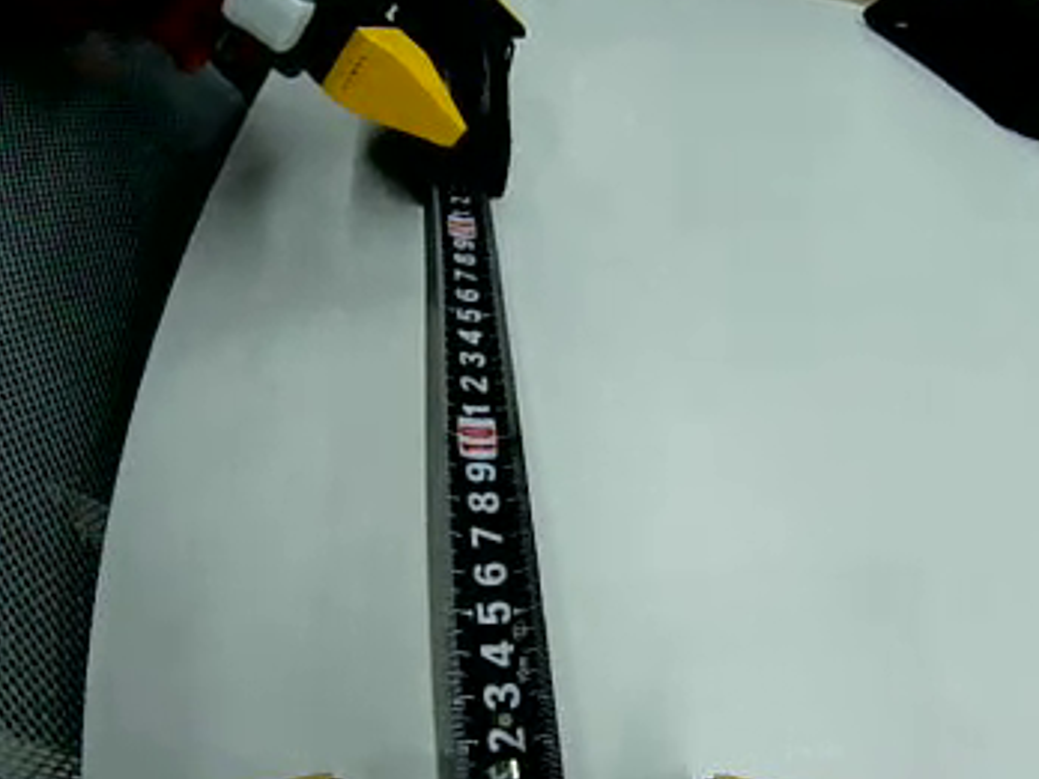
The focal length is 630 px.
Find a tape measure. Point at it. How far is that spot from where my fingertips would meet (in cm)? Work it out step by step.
Where the fingertips would meet: pixel (540, 758), depth ≈ 12.5 cm
Tape measure: pixel (500, 744), depth ≈ 12.7 cm
Ahead = object depth − fingertip depth = 12.7 − 12.5 = 0.2 cm
Right of the fingertips ≈ -0.9 cm
Down from the fingertips ≈ -0.2 cm
Total distance = √(ahead² + right² + down²) = √(0.2² + (-0.9)² + (-0.2)²) = 0.9 cm
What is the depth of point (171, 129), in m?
0.279
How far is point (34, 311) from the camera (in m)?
0.187
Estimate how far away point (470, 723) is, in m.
0.130
